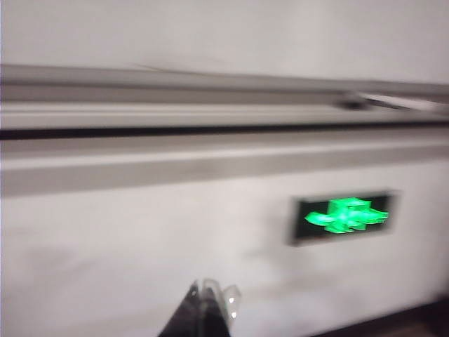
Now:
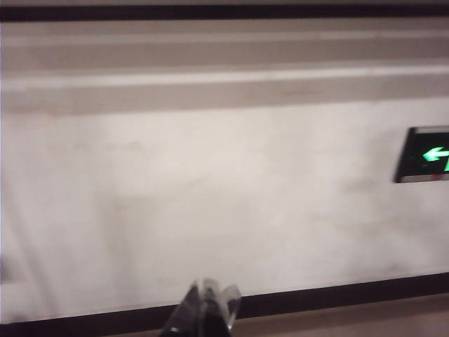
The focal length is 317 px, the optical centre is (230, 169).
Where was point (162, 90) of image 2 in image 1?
[51, 175]
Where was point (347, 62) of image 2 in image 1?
[235, 145]
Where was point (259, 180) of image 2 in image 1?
[162, 256]
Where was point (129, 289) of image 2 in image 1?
out of view
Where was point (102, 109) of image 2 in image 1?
out of view
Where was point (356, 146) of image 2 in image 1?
[252, 216]
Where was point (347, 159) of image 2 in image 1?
[246, 228]
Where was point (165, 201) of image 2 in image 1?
[56, 290]
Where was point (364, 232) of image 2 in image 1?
[269, 296]
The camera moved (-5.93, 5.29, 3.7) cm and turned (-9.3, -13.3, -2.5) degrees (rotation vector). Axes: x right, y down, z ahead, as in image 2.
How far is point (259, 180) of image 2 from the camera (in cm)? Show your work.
Same point in image 1: (162, 256)
Lens distortion: small
Without the rotation = (162, 256) rotated by (9.3, 13.3, 2.5) degrees = (235, 200)
Parallax in x = 235 - 259 = -24 px
Pixels from centre = 235 - 230 = 5 px
Depth = (focal length · move right - pixels from centre · move ahead) / parallax = (317 · (-5.93) - 5 · 3.7) / (-24) = (-1879.81 - 18.5) / (-24) = -1898.31 / (-24) = 79.1 cm
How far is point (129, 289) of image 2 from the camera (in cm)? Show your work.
Same point in image 1: out of view, so can't triangulate
Estimated depth ≈ 94.0 cm
